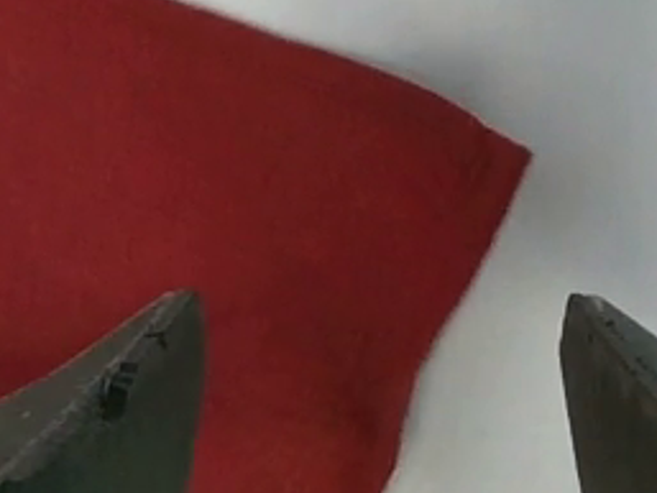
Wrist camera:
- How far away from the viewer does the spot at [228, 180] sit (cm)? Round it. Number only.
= 23
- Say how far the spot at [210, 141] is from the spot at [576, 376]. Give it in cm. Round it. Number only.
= 12
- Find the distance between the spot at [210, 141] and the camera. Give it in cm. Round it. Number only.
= 23
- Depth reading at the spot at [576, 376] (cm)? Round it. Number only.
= 14
